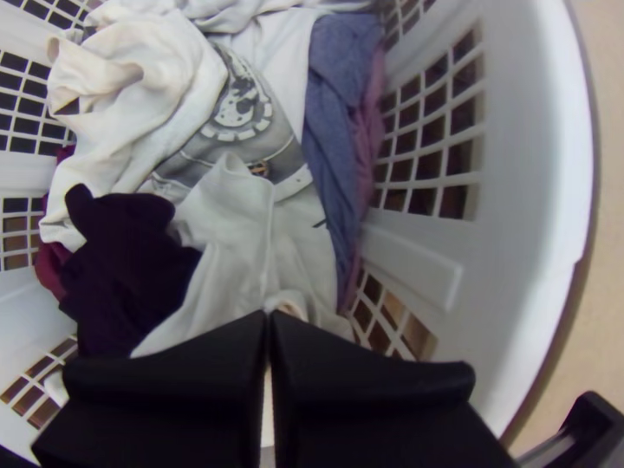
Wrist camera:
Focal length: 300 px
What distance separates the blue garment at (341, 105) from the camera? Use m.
Around 0.224 m.
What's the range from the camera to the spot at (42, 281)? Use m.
0.212 m, roughly.
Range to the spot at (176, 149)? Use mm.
205 mm, roughly.
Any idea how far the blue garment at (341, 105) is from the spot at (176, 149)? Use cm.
Around 13.4 cm, point to point.
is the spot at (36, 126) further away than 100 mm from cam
yes
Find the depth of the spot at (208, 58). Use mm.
Approximately 194 mm.
